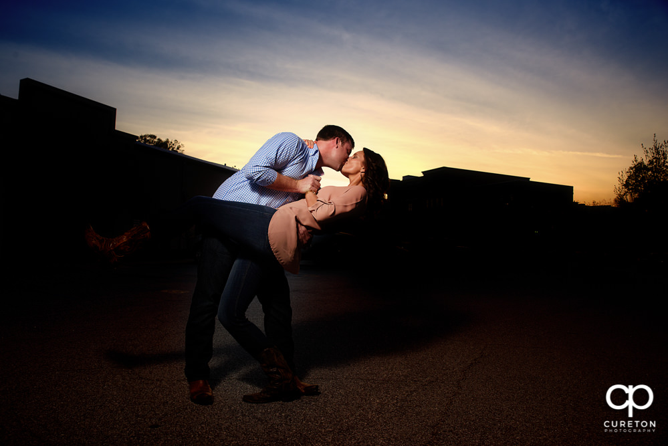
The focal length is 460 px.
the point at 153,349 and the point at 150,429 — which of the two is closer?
the point at 150,429

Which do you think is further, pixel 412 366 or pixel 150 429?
pixel 412 366

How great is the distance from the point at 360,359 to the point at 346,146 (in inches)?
85.0

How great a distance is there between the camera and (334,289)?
31.0ft

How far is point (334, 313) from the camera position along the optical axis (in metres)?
6.55

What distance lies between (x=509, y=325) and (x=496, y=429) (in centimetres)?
372

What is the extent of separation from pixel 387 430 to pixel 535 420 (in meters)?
0.95

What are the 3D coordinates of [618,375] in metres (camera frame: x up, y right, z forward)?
(-1.27, 2.37, 3.82)

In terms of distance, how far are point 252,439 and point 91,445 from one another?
2.52 ft

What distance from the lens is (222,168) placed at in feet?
88.3

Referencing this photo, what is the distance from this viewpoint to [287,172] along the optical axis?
2.75 metres

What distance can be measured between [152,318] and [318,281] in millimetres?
5658

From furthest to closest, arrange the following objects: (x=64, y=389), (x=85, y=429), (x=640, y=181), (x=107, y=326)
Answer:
(x=640, y=181) → (x=107, y=326) → (x=64, y=389) → (x=85, y=429)

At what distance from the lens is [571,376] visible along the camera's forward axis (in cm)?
379

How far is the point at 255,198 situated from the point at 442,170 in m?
47.0

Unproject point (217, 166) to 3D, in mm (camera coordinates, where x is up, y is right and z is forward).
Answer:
(3253, -6739, 26547)

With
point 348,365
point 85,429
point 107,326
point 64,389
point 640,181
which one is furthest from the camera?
point 640,181

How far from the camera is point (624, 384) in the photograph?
357 centimetres

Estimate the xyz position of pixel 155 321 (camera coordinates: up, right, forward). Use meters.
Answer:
(-1.19, -2.15, 5.52)

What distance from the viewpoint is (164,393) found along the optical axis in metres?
3.03

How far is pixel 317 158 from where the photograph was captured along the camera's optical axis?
2.87 m

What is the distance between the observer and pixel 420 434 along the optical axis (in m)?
2.50
